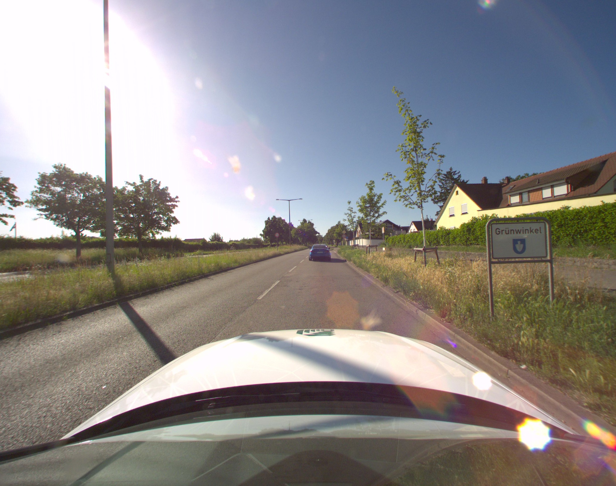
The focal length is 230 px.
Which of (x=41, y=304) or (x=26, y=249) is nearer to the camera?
(x=41, y=304)

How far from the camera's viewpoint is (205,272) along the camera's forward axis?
11485 mm

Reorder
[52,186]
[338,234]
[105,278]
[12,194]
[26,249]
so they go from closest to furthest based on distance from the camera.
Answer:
1. [105,278]
2. [12,194]
3. [52,186]
4. [26,249]
5. [338,234]

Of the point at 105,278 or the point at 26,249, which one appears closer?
the point at 105,278

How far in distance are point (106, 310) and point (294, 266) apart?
10.2m

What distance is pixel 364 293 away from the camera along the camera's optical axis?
274 inches

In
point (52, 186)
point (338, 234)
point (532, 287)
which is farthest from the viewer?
point (338, 234)

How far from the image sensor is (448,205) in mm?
30829

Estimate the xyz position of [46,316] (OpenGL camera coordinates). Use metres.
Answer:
(-5.45, -1.51, -4.73)

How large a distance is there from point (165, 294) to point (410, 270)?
25.7 feet

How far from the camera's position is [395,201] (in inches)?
365

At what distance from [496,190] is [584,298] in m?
30.2

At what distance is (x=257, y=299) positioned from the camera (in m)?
6.26

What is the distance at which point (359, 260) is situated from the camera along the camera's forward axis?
14219 mm

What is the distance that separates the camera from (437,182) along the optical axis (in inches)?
338

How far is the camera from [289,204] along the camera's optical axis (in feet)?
180

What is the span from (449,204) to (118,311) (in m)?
34.8

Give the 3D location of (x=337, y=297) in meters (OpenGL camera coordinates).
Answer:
(0.70, -1.53, -6.43)

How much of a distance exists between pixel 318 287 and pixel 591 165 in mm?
26364

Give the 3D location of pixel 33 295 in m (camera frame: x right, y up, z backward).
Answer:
(-6.18, -1.18, -5.11)

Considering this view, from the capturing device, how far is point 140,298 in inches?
266

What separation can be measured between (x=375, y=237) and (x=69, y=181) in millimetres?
44746

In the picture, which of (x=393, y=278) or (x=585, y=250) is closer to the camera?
(x=393, y=278)
